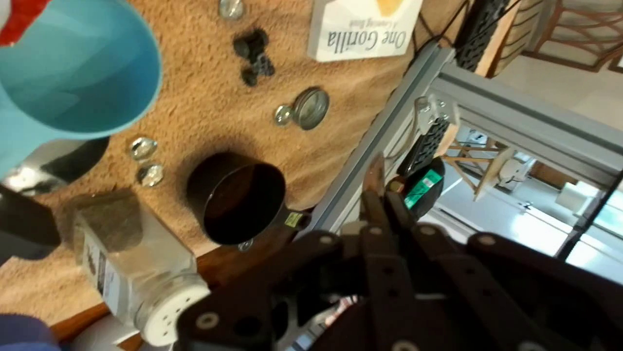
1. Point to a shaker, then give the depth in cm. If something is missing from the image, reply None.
(132, 253), 20.3 cm
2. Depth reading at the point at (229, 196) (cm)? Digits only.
33.1
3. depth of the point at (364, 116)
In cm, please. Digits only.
45.6
